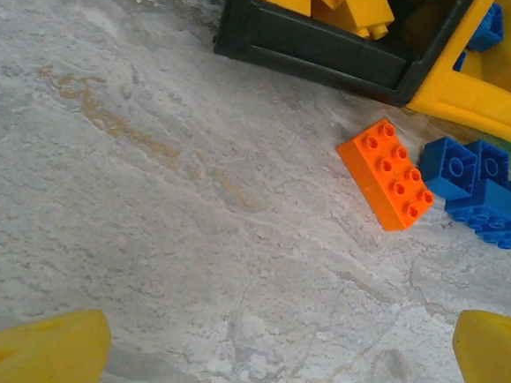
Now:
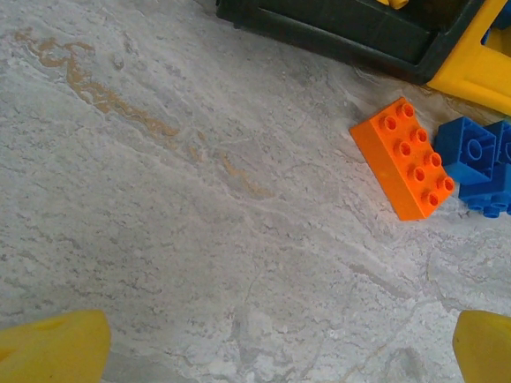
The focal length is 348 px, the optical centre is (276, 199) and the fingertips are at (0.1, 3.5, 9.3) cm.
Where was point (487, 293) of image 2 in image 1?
[470, 299]
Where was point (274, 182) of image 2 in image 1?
[267, 196]
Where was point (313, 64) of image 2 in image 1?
[302, 89]
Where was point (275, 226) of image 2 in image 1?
[267, 237]
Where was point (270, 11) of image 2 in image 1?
[260, 47]
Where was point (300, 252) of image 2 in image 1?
[290, 260]
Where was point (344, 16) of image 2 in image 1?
[326, 49]
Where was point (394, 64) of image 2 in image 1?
[374, 90]
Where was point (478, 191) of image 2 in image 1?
[461, 205]
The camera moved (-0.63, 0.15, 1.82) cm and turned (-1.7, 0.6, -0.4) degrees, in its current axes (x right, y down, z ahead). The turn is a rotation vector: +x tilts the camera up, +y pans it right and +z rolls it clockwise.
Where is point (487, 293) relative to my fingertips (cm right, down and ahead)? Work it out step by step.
Same point in image 1: (470, 299)
Lens distortion: small
Corrected for the turn = (470, 299) rotated by (1.7, -0.6, 0.4) degrees = (463, 289)
Disparity in x = 463 - 487 = -24 px
Pixels from centre = 463 - 276 = 187 px
Depth = (focal length × move right - pixels from centre × move ahead) / disparity = (348 × (-0.63) - 187 × 1.82) / (-24) = (-219.24 - 340.34) / (-24) = -559.58 / (-24) = 23.3 cm
Right of the camera ≈ 14.4 cm
Down from the camera ≈ 6.4 cm
From the fingertips = (right, down, depth) - fingertips = (14.4, 6.4, 23.3) - (0.1, 3.5, 9.3) = (14.3, 2.9, 14.0) cm
Would the fingertips close on that exact spot? no
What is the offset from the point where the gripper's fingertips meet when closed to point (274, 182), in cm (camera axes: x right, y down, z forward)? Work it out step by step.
Same point in image 1: (267, 196)
Lens distortion: small
Corrected for the turn = (267, 196) rotated by (1.7, -0.6, 0.4) degrees = (263, 186)
Disparity in x = 263 - 274 = -11 px
Pixels from centre = 263 - 276 = -13 px
Depth = (focal length × move right - pixels from centre × move ahead) / disparity = (348 × (-0.63) - (-13) × 1.82) / (-11) = (-219.24 - (-23.66)) / (-11) = -195.58 / (-11) = 17.8 cm
Right of the camera = (x - centre x) × depth / focal length = (274 - 276) × 17.8 / 348 = -0.1 cm
Down from the camera = (y - centre y) × depth / focal length = (182 - 199) × 17.8 / 348 = -0.9 cm
From the fingertips = (right, down, depth) - fingertips = (-0.1, -0.9, 17.8) - (0.1, 3.5, 9.3) = (-0.2, -4.4, 8.5) cm
Would the fingertips close on that exact spot? no
